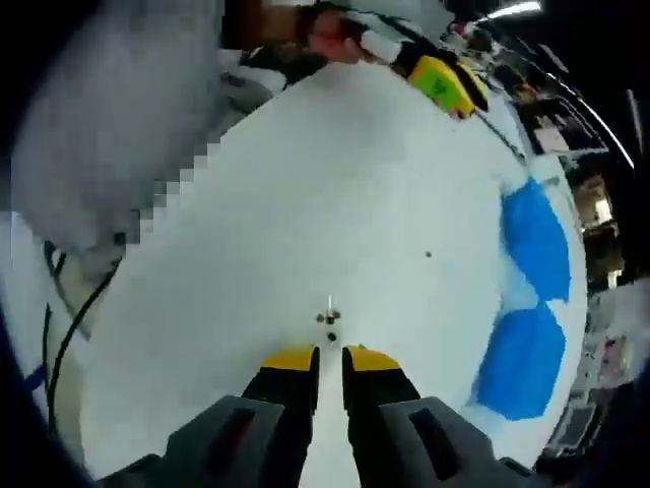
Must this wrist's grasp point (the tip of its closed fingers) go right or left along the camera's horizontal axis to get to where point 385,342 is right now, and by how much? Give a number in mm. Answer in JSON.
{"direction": "right", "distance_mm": 28}

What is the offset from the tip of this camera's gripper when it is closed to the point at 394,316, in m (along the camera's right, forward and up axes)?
(0.036, 0.018, 0.003)

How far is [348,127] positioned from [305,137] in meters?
0.048

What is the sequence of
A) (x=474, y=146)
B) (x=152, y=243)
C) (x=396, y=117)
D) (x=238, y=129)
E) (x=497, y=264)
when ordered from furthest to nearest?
(x=474, y=146) > (x=396, y=117) > (x=497, y=264) > (x=238, y=129) > (x=152, y=243)

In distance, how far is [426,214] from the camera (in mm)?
179

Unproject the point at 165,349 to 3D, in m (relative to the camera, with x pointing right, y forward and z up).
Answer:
(-0.114, 0.101, -0.071)

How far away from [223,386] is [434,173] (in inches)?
10.38

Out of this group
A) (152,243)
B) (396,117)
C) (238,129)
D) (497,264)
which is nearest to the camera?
(152,243)

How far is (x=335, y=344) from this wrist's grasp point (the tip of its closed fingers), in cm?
1.3

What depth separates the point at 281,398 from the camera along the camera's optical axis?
0.202ft

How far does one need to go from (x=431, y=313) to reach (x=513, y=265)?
0.163 metres

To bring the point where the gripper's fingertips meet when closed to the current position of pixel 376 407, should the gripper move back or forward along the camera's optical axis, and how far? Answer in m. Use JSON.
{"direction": "back", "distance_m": 0.071}

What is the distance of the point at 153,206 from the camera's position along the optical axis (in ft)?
0.408

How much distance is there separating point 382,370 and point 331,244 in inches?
3.61

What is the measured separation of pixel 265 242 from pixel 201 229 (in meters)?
0.048

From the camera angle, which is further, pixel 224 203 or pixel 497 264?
pixel 497 264

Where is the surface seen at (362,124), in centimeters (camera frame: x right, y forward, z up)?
(3.3, 19.3, 12.4)

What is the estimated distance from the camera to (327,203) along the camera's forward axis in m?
0.158

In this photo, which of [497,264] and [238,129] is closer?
[238,129]

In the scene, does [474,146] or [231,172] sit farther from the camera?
[474,146]

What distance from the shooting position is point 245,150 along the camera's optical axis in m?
0.155

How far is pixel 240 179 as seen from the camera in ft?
0.482

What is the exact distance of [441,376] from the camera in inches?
5.55

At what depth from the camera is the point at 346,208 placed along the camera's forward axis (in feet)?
0.526

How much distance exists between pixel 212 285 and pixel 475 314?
0.738ft

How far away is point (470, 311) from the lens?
164 millimetres

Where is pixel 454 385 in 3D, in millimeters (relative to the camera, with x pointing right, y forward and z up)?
(114, 141, -129)
